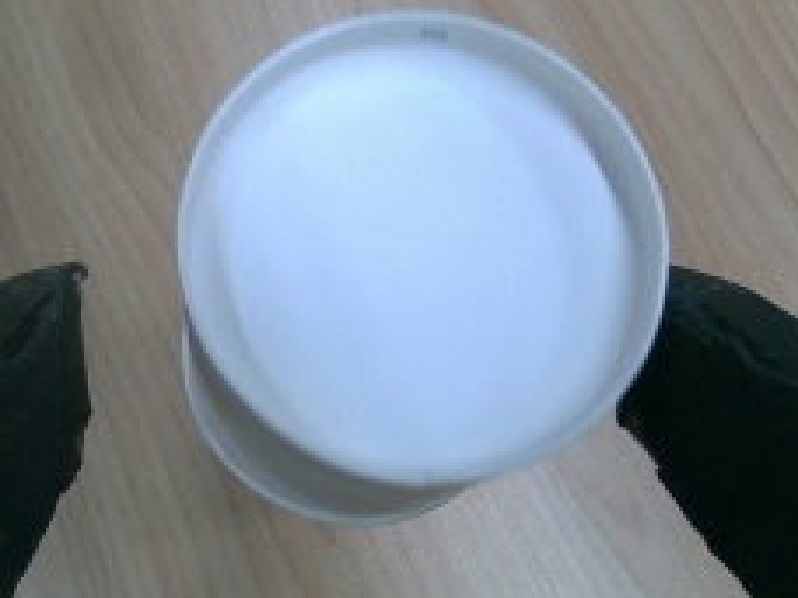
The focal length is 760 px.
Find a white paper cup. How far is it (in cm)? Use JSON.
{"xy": [425, 243], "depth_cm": 9.2}
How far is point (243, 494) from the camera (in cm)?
25.3
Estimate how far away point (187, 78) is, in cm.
29.0
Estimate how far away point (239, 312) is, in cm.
8.9
